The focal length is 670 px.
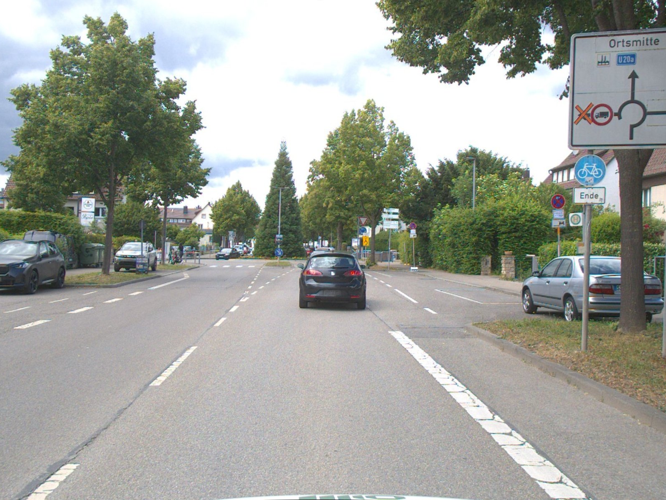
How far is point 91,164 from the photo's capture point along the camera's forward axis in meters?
28.5

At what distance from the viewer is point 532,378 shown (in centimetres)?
805

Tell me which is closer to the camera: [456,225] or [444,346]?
[444,346]

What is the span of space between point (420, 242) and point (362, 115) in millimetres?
9500

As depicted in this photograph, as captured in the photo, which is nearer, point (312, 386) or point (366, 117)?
point (312, 386)

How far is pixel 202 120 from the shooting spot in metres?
31.1

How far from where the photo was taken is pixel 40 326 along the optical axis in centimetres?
1288

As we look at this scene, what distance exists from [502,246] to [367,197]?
475 inches

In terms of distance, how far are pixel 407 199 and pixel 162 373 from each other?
39.3 meters

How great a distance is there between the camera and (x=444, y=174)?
152 ft

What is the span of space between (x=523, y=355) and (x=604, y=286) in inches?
179

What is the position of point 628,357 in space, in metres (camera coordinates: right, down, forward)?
(3.84, 1.33, 8.84)

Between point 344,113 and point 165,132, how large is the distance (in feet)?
70.1

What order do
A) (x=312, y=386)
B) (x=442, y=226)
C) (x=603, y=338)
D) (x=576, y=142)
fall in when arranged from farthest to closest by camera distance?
(x=442, y=226) > (x=603, y=338) > (x=576, y=142) > (x=312, y=386)

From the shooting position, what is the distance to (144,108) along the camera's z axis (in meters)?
28.3

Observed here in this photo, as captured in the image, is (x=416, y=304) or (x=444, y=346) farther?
(x=416, y=304)

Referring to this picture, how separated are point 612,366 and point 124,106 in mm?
24228

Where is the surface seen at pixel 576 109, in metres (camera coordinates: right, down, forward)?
(3.36, -1.85, 9.35)

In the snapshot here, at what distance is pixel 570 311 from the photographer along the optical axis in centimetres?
1417

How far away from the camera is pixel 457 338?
38.6 ft

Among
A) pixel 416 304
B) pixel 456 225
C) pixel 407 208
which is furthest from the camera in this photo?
pixel 407 208

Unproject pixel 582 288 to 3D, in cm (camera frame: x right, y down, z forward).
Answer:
(503, 75, 1372)

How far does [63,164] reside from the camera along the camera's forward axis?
2693 cm
